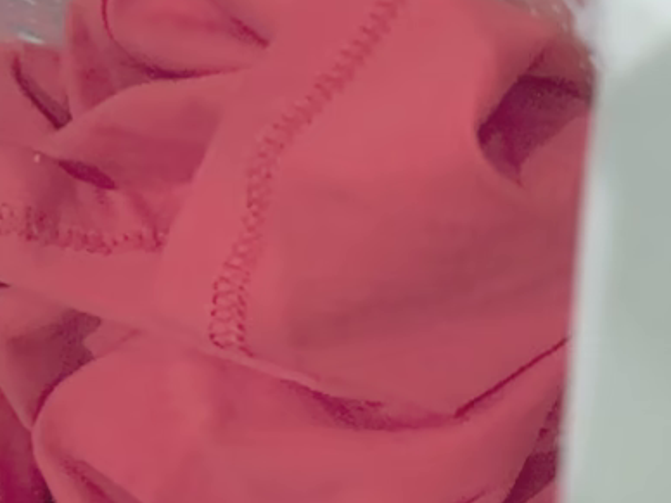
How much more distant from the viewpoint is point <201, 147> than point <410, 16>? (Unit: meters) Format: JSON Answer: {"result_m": 0.025}
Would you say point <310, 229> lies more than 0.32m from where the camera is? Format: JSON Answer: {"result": false}
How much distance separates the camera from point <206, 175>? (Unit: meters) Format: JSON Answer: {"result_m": 0.137}
